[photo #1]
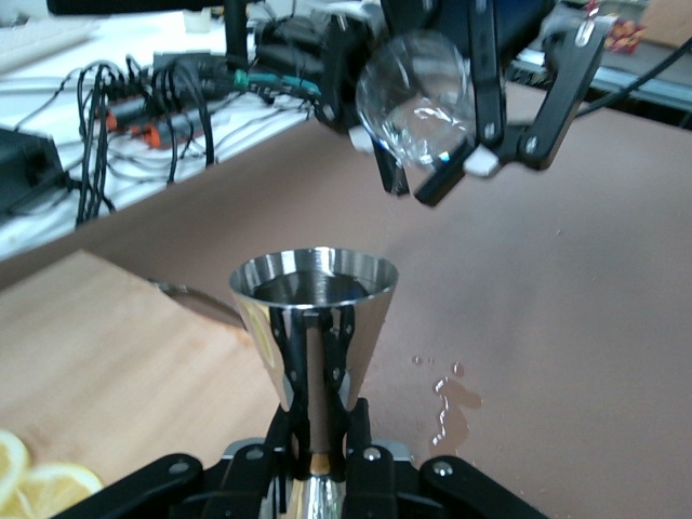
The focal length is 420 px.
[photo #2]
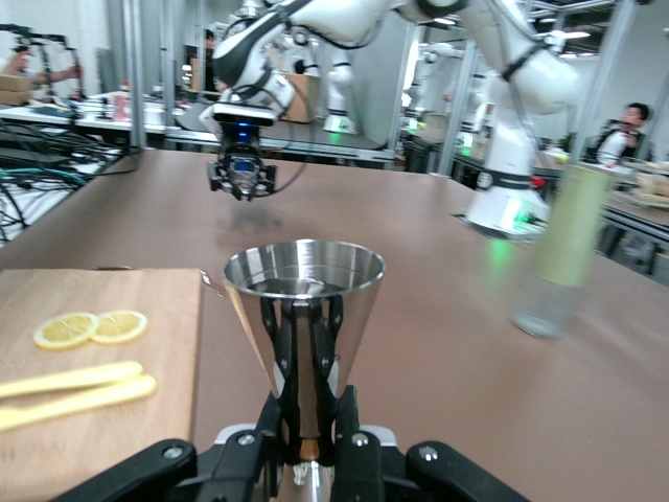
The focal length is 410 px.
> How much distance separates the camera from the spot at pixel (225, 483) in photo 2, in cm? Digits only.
9.2
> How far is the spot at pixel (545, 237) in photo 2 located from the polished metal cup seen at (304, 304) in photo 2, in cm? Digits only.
53.2
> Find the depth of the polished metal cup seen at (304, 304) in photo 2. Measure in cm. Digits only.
9.8
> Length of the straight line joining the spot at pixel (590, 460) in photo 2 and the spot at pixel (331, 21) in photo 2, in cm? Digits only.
81.7
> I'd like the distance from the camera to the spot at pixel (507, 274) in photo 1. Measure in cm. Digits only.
42.4
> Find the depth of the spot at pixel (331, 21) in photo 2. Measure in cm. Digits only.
79.6
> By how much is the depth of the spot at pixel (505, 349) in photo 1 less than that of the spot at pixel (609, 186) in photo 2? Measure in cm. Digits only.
15.6
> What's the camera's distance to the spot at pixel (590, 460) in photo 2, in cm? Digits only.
37.2
